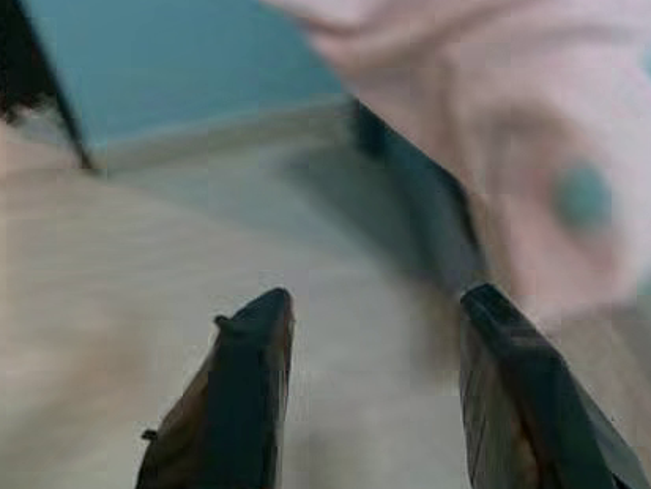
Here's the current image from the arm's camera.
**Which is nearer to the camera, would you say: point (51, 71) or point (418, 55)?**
point (418, 55)

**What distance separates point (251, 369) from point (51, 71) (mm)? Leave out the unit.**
893

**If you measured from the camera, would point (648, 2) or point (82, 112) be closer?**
point (648, 2)

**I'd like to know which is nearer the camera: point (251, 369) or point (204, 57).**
point (251, 369)

